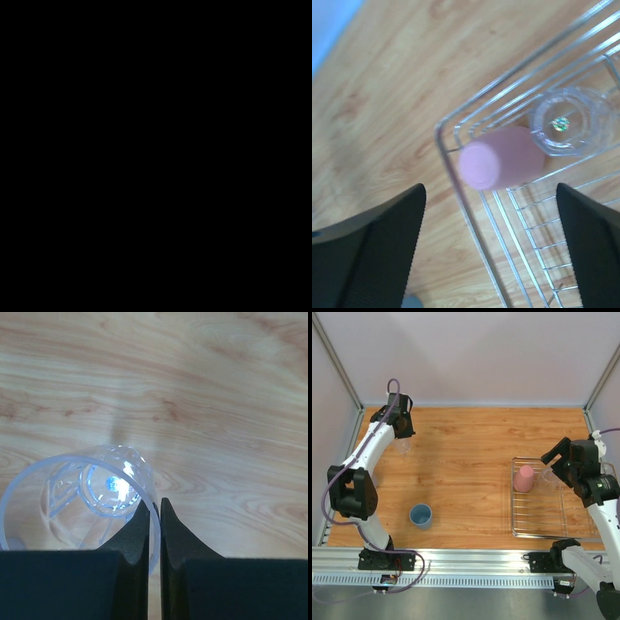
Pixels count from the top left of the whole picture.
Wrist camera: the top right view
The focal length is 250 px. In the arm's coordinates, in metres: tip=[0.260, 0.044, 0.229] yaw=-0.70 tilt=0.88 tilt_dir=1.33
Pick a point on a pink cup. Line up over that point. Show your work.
Pink cup: pixel (495, 160)
Where the gripper would land: (569, 153)
Error right in the image ≈ -0.044 m
Error up in the image ≈ 0.002 m
Image right, in the arm's axes = (cos(yaw), sin(yaw)) = (cos(-0.70), sin(-0.70)) = (0.765, -0.644)
Image up, in the arm's axes = (-sin(yaw), cos(yaw)) = (0.644, 0.765)
Move = error right × image right + error up × image up = -0.044 × (0.765, -0.644) + 0.002 × (0.644, 0.765) = (-0.032, 0.030) m
New position = tip + move = (0.260, 0.044) + (-0.032, 0.030) = (0.228, 0.074) m
Length of the move = √((-0.032)² + 0.030²) = 0.044 m
Lined up before the move (within 0.02 m)? 0.044 ≥ 0.02, so no
